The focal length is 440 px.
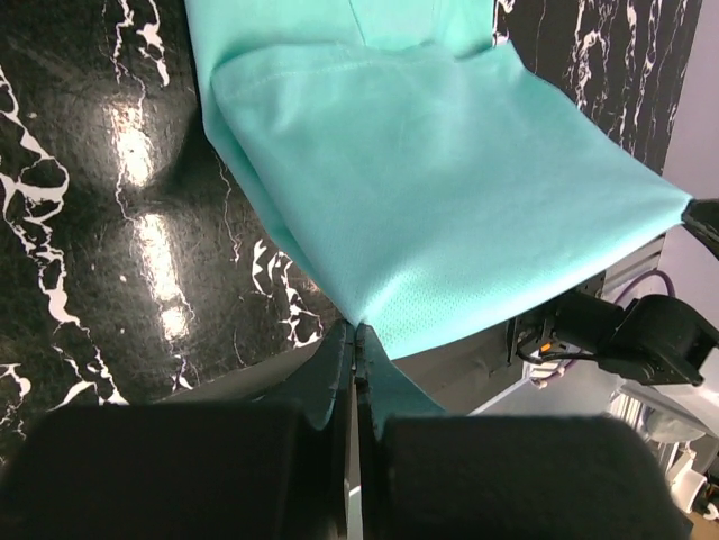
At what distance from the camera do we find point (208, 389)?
0.279 metres

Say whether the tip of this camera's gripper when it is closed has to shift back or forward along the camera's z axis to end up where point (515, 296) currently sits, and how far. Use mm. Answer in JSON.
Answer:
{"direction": "forward", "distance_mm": 24}

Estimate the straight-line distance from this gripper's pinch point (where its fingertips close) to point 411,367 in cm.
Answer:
25.9

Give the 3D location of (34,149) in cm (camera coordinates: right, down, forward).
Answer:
(-14.4, -5.5, 19.0)

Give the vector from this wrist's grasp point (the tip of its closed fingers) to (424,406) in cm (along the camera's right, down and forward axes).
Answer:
(1.3, 0.5, -7.0)

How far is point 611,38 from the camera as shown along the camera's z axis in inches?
17.36

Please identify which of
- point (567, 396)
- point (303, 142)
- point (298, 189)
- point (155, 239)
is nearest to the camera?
point (298, 189)

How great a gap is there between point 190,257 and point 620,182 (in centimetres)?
24.1

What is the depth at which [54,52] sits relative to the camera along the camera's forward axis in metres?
0.185

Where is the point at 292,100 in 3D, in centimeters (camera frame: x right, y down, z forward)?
(-3.5, -8.8, 22.2)

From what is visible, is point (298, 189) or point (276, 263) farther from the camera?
point (276, 263)

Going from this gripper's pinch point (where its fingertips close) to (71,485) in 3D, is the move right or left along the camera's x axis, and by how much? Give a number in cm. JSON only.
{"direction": "left", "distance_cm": 1.8}

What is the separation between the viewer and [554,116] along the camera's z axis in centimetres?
26.9

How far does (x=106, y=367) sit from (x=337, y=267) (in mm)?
162

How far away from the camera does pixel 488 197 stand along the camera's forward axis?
205 mm

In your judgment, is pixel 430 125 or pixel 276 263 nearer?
pixel 430 125

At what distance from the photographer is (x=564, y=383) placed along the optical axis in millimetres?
618

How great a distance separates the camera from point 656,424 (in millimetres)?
935

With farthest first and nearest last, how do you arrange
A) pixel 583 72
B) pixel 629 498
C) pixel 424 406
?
pixel 583 72 → pixel 424 406 → pixel 629 498

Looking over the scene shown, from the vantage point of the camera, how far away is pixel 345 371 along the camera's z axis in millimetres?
96

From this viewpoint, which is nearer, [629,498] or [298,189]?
[629,498]

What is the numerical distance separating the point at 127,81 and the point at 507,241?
18.9cm

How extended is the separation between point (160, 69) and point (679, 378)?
49.2cm

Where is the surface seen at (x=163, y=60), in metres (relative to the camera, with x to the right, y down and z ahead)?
(-0.096, -0.104, 0.210)

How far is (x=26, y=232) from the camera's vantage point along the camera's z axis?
19.7 cm

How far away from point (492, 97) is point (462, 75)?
0.025 meters

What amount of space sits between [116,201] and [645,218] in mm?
267
